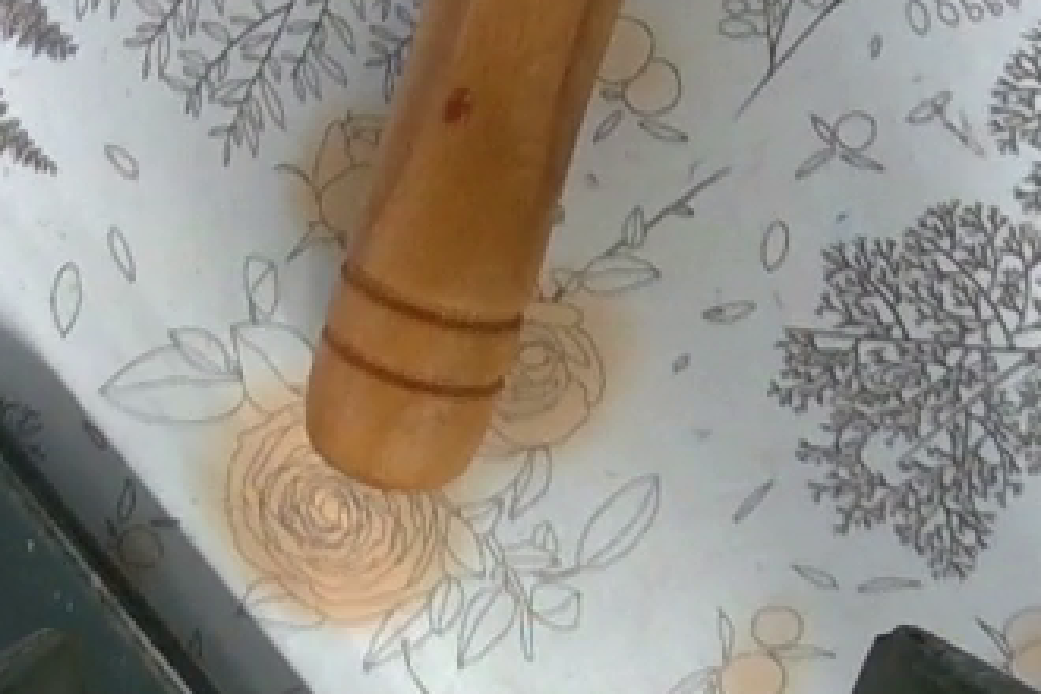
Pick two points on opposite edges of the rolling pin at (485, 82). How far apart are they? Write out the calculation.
True span ≈ 2.5 cm
Endpoints: (408, 57), (582, 114)
Apparent span = √((582 - 408)² + (114 - 57)²) = 183 px
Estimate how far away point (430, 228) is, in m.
0.19
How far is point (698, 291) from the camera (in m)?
0.21
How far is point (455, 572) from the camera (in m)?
0.24
